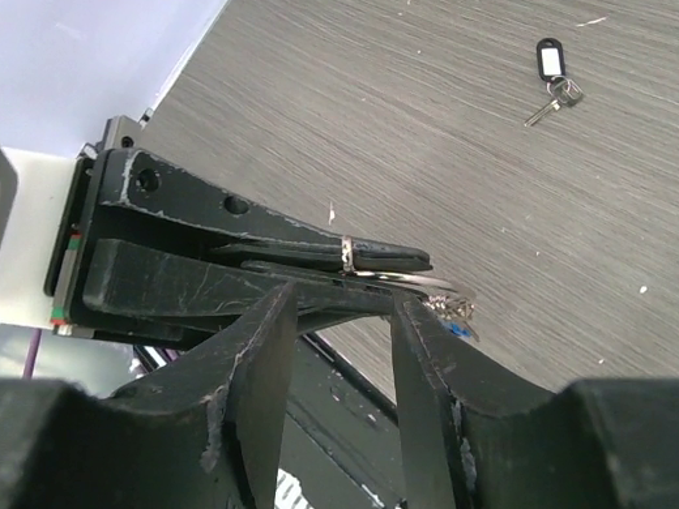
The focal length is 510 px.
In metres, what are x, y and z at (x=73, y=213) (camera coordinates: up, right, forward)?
(0.014, -0.089, 0.173)

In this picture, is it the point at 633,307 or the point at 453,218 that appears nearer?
the point at 633,307

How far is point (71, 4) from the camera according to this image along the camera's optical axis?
0.601 meters

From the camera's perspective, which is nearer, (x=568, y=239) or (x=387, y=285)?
(x=387, y=285)

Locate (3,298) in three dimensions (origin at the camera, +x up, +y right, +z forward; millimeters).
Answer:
(-14, -106, 163)

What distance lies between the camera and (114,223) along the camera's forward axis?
17.1cm

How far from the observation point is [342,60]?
0.547 meters

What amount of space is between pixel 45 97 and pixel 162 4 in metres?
0.194

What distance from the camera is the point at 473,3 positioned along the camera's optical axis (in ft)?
1.615

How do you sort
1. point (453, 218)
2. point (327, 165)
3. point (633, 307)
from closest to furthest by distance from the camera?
point (633, 307), point (453, 218), point (327, 165)

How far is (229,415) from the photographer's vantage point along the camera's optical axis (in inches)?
2.80

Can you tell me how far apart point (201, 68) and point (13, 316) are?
0.548 meters

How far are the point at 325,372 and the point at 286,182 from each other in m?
0.203

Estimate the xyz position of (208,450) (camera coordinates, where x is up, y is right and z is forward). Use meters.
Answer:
(-0.023, -0.015, 0.061)

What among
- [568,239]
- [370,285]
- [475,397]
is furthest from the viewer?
[568,239]

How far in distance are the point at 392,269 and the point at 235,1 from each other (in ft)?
1.880

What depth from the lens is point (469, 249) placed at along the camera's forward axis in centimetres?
43.7

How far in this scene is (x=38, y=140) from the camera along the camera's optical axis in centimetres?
66.0

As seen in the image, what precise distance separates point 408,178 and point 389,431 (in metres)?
0.227

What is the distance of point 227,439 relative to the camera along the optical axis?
0.071 meters

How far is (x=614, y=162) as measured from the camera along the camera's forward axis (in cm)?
40.1

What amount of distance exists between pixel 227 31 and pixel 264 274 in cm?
54.7

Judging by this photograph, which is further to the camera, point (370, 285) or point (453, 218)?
point (453, 218)
